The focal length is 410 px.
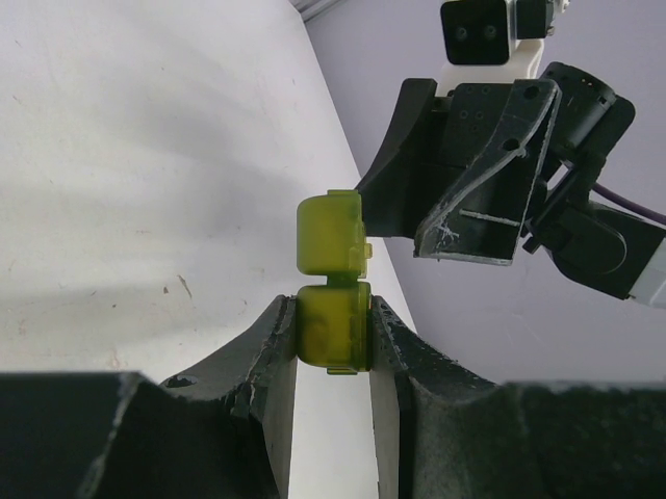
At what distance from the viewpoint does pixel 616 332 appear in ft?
2.03

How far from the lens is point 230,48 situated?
16.79 inches

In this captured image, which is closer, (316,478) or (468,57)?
(468,57)

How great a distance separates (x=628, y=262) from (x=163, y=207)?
0.32 m

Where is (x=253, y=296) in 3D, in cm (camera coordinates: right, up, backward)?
(-6.1, -3.3, -31.1)

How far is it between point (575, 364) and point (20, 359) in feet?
2.35

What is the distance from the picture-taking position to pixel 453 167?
0.812 ft

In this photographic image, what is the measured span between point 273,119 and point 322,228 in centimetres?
36.7

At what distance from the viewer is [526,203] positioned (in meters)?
0.22

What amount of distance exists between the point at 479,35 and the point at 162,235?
227mm

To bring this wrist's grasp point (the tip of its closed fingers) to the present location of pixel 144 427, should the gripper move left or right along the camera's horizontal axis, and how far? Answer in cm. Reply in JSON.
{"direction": "left", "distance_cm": 1.7}

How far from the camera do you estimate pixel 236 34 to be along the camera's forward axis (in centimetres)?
45.2

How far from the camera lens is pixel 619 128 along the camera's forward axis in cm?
28.0

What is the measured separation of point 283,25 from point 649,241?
571mm

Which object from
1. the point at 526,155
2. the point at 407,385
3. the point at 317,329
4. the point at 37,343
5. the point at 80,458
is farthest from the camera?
the point at 526,155

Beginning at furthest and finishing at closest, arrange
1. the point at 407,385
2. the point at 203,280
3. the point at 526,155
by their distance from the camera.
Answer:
the point at 203,280 > the point at 526,155 > the point at 407,385

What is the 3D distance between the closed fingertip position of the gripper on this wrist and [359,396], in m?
0.29

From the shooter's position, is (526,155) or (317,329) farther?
(526,155)

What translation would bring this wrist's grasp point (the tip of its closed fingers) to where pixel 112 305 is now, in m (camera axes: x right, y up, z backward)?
(-0.110, -0.008, -0.053)

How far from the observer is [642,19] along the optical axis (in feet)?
1.94

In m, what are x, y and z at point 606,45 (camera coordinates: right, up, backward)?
(0.412, 0.315, -0.609)

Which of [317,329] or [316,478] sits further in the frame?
[316,478]

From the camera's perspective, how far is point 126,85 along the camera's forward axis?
0.876ft

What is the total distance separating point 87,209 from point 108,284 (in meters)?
0.04

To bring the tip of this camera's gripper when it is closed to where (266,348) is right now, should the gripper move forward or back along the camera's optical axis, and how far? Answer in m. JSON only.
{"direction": "back", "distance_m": 0.058}

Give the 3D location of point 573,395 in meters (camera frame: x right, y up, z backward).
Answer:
(0.019, -0.011, -0.032)

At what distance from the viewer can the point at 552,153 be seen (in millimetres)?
287
